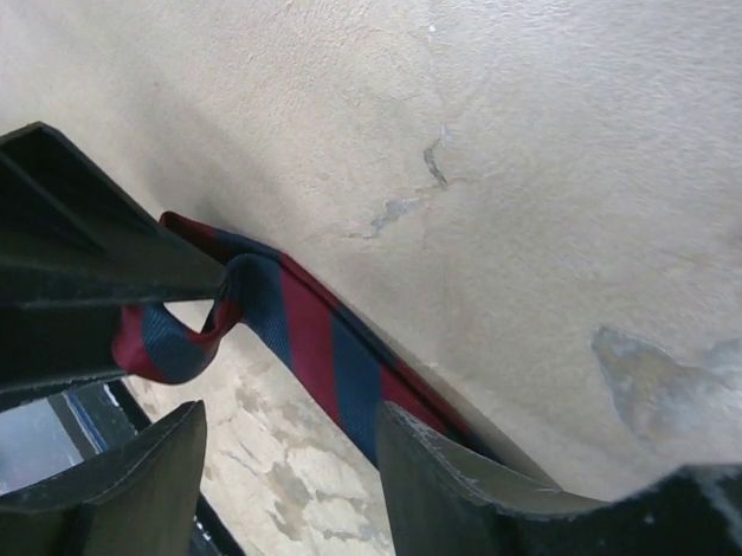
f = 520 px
Report the distance the navy-and-dark-red striped twill necktie lies ahead of the fingertips along the gripper's heading. A rough figure will do. -> approx. 0.03 m
Is the navy-and-dark-red striped twill necktie left or right of the robot hand? -> right
